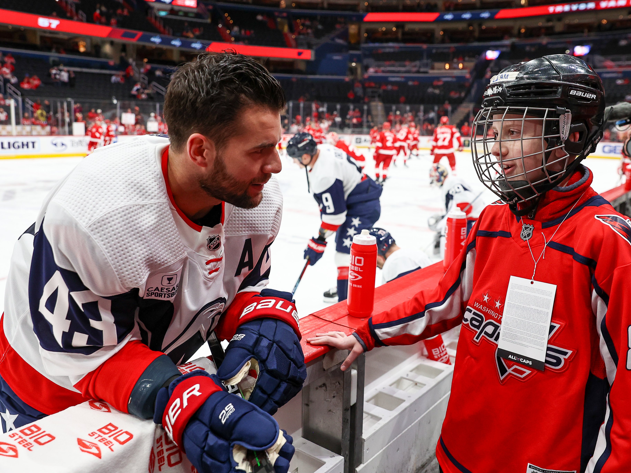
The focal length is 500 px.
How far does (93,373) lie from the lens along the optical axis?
0.96 metres

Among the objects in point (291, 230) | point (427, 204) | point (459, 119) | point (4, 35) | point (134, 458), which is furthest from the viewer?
point (459, 119)

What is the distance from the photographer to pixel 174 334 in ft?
3.84

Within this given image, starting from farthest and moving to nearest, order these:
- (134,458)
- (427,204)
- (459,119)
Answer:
(459,119) > (427,204) > (134,458)

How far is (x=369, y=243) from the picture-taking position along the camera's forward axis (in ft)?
5.53

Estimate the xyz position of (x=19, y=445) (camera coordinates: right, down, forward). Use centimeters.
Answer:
(-49, 35, 81)

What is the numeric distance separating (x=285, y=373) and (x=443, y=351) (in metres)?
1.28

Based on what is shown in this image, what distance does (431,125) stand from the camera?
69.8ft

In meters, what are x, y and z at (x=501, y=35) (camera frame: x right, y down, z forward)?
(11.73, -12.74, 31.54)

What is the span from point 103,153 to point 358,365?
35.4 inches

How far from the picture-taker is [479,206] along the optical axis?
168 inches

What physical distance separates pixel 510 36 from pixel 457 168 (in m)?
23.1

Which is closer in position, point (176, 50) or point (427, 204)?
point (427, 204)

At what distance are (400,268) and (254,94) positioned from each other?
188 centimetres

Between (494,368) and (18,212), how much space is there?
263 inches

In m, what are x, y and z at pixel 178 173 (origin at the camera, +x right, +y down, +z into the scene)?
(-0.29, -0.13, 1.05)

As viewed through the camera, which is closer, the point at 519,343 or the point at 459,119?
the point at 519,343

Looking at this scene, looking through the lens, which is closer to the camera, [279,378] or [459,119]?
[279,378]

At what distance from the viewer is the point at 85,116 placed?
15432 millimetres

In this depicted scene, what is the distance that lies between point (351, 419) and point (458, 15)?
1338 inches

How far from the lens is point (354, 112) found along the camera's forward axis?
24080 mm

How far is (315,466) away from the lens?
54.8 inches

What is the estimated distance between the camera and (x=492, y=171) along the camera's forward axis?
15.9 feet
